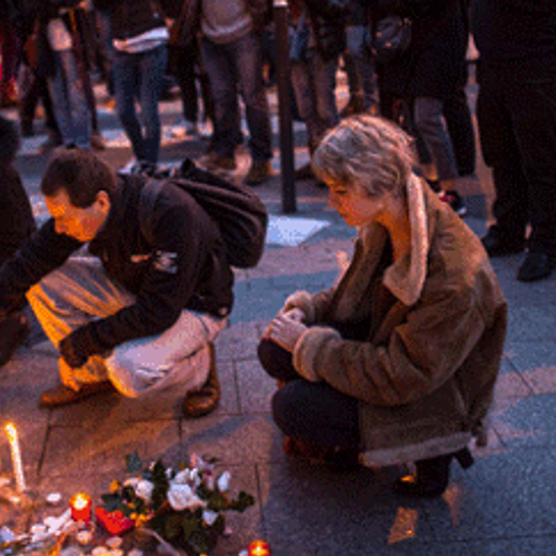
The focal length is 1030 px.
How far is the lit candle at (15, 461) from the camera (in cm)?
352.6
